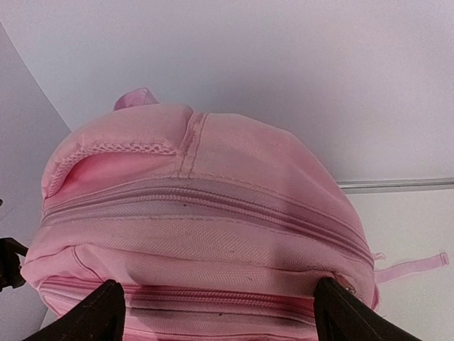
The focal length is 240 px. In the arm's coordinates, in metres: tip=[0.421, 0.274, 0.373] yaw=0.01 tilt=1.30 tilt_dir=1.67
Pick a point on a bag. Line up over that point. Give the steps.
Bag: pixel (216, 219)
Spot straight below the gripper: (229, 295)
Error right in the image ~ 0.000 m
Error up in the image ~ 0.029 m
Image right, in the arm's axes = (cos(yaw), sin(yaw)) = (cos(0.01), sin(0.01)) = (1.000, 0.010)
Image up, in the arm's axes = (-sin(yaw), cos(yaw)) = (-0.010, 1.000)
Move = error right * image right + error up * image up = 0.000 * (1.000, 0.010) + 0.029 * (-0.010, 1.000) = (0.000, 0.029) m
Goal = tip + move = (0.421, 0.274) + (0.000, 0.029) = (0.421, 0.303) m
Distance to move = sqrt(0.000**2 + 0.029**2) = 0.029 m
Lined up already (within 0.02 m)? 0.029 >= 0.02, so no
